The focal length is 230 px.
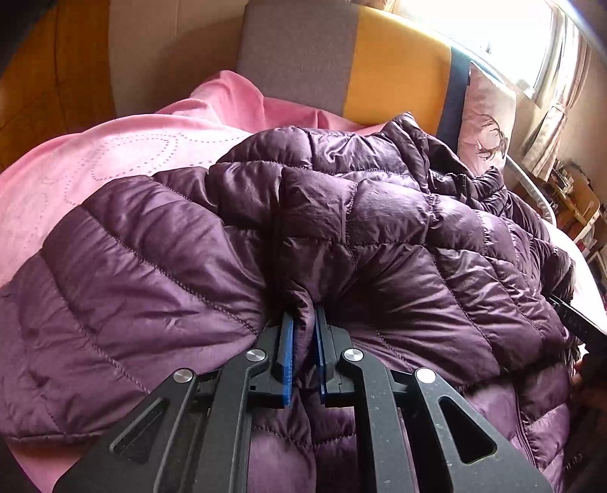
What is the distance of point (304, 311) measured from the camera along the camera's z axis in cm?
10.3

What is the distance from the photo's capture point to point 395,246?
0.116m

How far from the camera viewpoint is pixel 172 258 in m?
0.101

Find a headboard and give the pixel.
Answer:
(394, 64)

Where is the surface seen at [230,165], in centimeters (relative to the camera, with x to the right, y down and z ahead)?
(-4.8, -5.5, 14.6)

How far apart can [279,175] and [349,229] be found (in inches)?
2.12

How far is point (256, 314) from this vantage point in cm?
11.1

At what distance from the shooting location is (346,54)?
0.582 m

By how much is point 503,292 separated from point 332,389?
0.119 meters

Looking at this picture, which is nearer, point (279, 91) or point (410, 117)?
point (410, 117)

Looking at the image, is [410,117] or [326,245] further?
[410,117]

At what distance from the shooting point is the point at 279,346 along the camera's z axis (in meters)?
0.083

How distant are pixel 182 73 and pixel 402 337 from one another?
4.183 feet

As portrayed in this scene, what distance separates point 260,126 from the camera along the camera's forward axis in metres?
0.665

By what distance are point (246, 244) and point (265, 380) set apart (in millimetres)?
72

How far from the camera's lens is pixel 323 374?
0.071 meters

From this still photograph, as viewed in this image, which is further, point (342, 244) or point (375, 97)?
point (375, 97)

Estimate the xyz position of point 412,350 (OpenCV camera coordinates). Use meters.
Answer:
(0.053, 0.050, 0.097)
